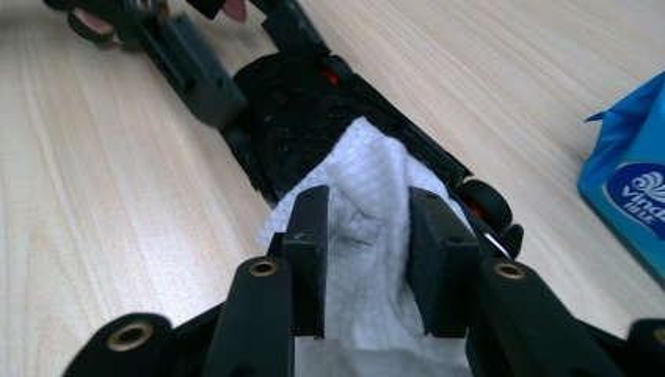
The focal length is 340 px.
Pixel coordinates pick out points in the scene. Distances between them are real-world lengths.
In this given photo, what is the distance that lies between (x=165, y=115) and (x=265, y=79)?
0.071 m

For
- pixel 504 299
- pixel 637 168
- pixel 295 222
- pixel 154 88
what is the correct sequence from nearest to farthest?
pixel 504 299 → pixel 295 222 → pixel 637 168 → pixel 154 88

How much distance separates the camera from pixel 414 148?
12.5 centimetres

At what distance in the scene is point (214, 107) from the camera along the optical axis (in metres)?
0.133

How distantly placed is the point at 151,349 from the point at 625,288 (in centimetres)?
17.9

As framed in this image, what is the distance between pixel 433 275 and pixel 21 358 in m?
0.152

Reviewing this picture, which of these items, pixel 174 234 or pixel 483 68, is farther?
pixel 483 68

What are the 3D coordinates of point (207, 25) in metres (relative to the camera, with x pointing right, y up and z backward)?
(-0.085, 0.113, -0.233)

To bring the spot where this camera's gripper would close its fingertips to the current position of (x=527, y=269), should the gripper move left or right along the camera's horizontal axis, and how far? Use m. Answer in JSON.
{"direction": "right", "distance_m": 0.030}

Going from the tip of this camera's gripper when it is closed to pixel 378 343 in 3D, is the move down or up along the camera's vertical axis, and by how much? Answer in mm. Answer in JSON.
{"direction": "down", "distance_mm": 32}

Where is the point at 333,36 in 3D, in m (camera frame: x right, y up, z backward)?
(0.001, 0.104, -0.230)

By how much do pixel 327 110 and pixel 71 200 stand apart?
128 millimetres

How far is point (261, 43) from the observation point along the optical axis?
22.5 centimetres

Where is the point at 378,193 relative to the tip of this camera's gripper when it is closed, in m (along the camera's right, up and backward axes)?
(0.005, 0.007, 0.015)

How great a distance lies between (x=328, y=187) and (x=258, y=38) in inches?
6.65

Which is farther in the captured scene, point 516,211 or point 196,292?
point 516,211

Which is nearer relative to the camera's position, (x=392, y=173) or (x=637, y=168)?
(x=392, y=173)

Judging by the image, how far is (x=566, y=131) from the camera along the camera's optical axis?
190mm

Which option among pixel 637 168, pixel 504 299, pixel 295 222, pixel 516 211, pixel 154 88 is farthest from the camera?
pixel 154 88

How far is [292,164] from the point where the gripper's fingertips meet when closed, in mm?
41

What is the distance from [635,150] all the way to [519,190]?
47mm

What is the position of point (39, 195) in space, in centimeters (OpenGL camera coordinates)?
(-13.9, -0.3, -16.1)

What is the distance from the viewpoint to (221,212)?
15.9cm

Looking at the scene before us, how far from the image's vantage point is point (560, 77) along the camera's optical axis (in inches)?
8.40

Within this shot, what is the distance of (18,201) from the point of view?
0.523ft

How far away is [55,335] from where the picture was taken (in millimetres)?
130

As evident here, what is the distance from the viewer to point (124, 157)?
0.174 metres
